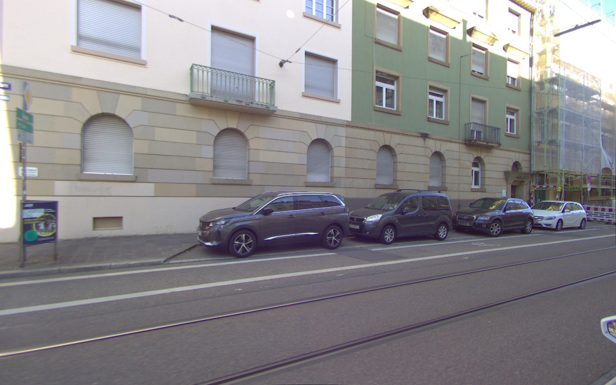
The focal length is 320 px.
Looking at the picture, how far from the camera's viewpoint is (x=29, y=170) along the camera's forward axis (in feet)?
29.3

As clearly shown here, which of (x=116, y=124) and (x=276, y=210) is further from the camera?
(x=116, y=124)

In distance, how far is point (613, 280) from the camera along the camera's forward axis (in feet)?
19.0

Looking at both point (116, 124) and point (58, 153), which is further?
point (116, 124)

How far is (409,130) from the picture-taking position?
1669 cm

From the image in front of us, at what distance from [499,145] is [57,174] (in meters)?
23.4

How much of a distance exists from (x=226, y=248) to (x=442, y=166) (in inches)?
557

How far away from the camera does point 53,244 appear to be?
6.87m

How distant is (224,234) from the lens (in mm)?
7922

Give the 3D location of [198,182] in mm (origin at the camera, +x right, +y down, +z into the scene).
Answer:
(-3994, -415, 11295)

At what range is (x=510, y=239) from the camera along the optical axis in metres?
11.6

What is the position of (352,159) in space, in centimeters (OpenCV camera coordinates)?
(197, -160, 1479)

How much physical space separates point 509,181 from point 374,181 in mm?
12598

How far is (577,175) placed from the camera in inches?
912

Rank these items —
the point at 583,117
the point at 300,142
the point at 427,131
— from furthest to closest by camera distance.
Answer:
1. the point at 583,117
2. the point at 427,131
3. the point at 300,142

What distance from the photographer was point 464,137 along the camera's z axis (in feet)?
62.5

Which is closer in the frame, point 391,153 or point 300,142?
point 300,142

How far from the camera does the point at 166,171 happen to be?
10726mm

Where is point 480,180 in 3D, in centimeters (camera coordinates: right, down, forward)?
(1092, -90, 2030)

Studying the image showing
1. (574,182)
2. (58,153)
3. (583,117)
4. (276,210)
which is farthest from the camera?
(574,182)

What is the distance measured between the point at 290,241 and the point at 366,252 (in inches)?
103

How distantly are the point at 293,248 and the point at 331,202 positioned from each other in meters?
1.78

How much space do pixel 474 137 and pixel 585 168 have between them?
40.3 feet
